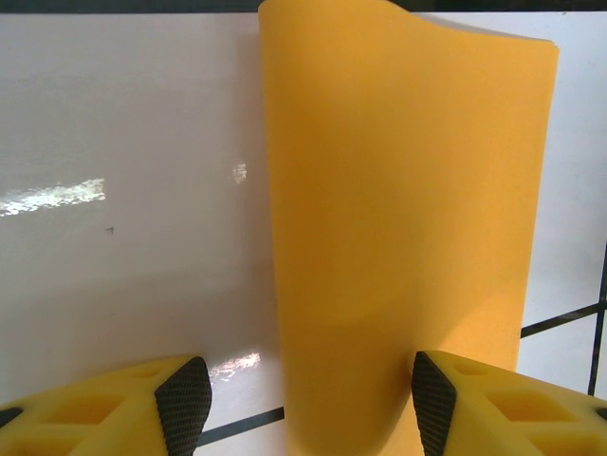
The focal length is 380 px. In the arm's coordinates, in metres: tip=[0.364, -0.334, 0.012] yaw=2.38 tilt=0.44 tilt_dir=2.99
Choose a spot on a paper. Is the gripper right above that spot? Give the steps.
Paper: at (408, 218)
Spot straight below the gripper: (307, 367)
Error right in the picture ≈ 0.025 m
Error up in the picture ≈ 0.036 m
Picture right, in the arm's axes = (cos(yaw), sin(yaw)) = (cos(2.38), sin(2.38)) = (-0.724, 0.690)
Picture up, in the arm's axes = (-sin(yaw), cos(yaw)) = (-0.690, -0.724)
Move = error right × picture right + error up × picture up = 0.025 × (-0.724, 0.690) + 0.036 × (-0.690, -0.724) = (-0.043, -0.009) m
Target = tip + move = (0.364, -0.334) + (-0.043, -0.009) = (0.321, -0.343) m
Distance to move = √((-0.043)² + (-0.009)²) = 0.044 m
Lined up (within 0.02 m)? 0.044 ≥ 0.02, so no
